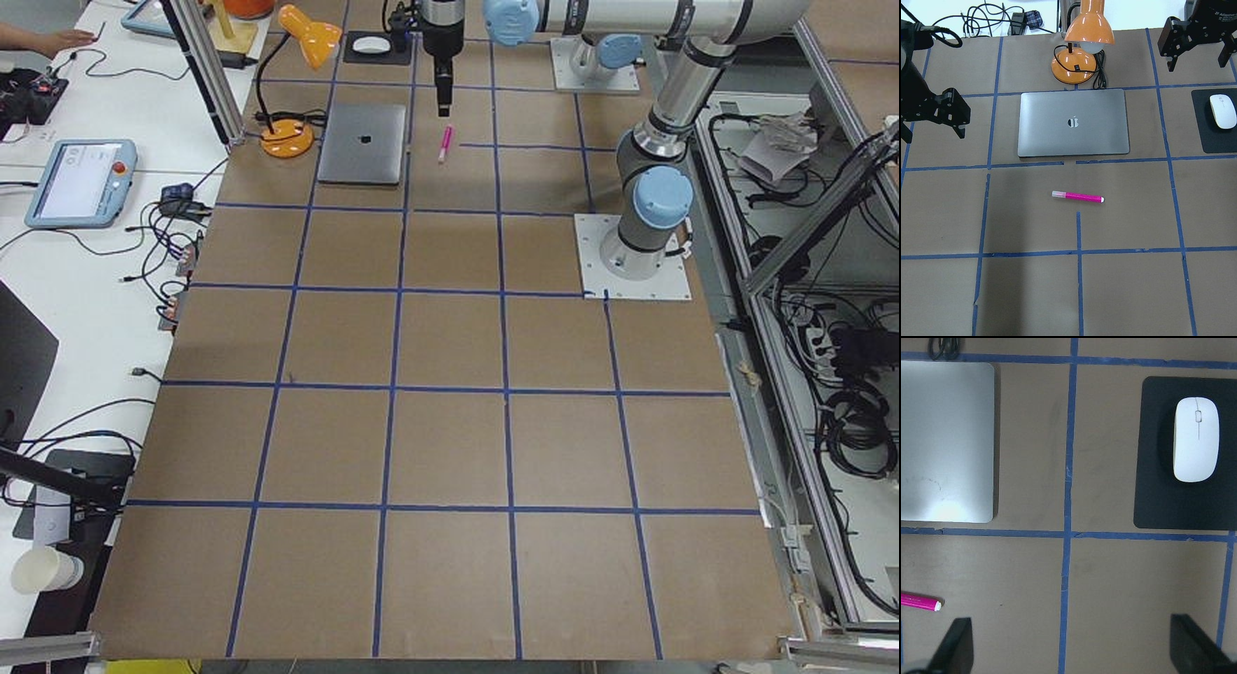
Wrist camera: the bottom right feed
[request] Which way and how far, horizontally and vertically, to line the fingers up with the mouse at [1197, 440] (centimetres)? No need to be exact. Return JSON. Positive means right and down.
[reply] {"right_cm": 18, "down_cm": -12}
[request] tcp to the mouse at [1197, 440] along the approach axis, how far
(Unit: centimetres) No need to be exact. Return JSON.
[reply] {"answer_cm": 27}
